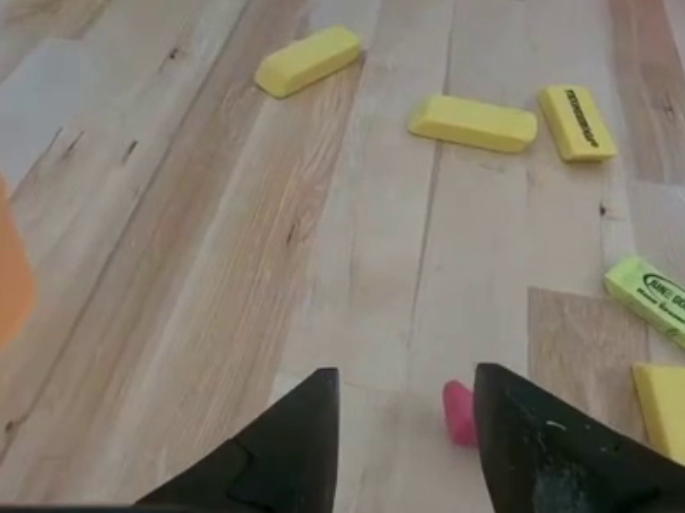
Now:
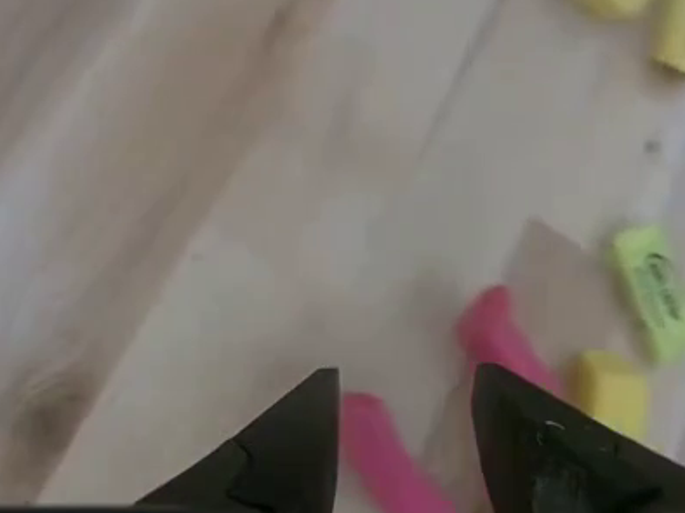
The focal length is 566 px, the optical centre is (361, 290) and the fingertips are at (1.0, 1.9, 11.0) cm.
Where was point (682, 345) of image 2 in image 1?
out of view
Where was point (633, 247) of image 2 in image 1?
[625, 275]
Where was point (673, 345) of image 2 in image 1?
out of view
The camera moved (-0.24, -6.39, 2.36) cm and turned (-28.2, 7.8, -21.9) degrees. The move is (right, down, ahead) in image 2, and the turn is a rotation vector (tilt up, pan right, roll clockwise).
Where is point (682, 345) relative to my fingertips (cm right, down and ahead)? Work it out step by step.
Same point in image 1: out of view, so can't triangulate
Depth ≈ 19.5 cm
Right of the camera = (x − centre x) × depth ÷ focal length = (682 − 361) × 19.5 ÷ 566 = 11.1 cm
Down from the camera = (y − centre y) × depth ÷ focal length = (345 − 290) × 19.5 ÷ 566 = 1.9 cm
From the fingertips = (right, down, depth) − fingertips = (11.1, 1.9, 19.5) − (1.0, 1.9, 11.0) = (10.1, 0.0, 8.5) cm
Between the fingers? no
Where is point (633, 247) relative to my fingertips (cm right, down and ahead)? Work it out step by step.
Same point in image 1: (625, 275)
Lens distortion: small
Without the rotation = (625, 275) rotated by (28.2, -7.8, 21.9) degrees = (598, 82)
Disparity in y = 82 − 247 = -165 px
Pixels from centre = 82 − 290 = -208 px
Depth = (focal length × move down − pixels from centre × move ahead) ÷ disparity = (566 × (-6.39) − (-208) × 2.36) ÷ (-165) = (-3616.74 − (-490.88)) ÷ (-165) = -3125.86 ÷ (-165) = 18.9 cm
Right of the camera = (x − centre x) × depth ÷ focal length = (633 − 361) × 18.9 ÷ 566 = 9.1 cm
Down from the camera = (y − centre y) × depth ÷ focal length = (247 − 290) × 18.9 ÷ 566 = -1.4 cm
From the fingertips = (right, down, depth) − fingertips = (9.1, -1.4, 18.9) − (1.0, 1.9, 11.0) = (8.1, -3.3, 7.9) cm
Between the fingers? no
